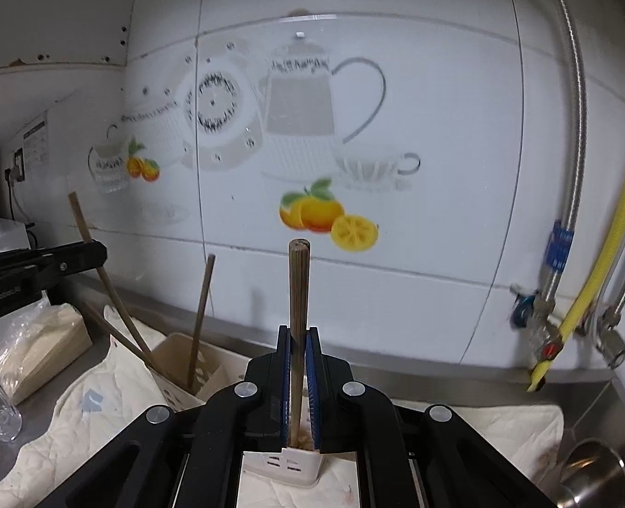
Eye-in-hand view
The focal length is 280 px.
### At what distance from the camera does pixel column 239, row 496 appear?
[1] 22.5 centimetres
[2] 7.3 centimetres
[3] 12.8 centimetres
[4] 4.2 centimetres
[1]

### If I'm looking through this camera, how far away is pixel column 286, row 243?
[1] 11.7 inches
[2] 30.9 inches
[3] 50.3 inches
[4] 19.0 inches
[1]

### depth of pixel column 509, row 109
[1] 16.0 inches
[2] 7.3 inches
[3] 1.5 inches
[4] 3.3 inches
[2]

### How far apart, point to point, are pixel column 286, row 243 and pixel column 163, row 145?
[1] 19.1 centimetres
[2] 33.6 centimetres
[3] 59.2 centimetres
[1]

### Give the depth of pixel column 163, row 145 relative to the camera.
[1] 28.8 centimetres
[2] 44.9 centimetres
[1]

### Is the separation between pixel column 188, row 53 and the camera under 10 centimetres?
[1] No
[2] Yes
[1]

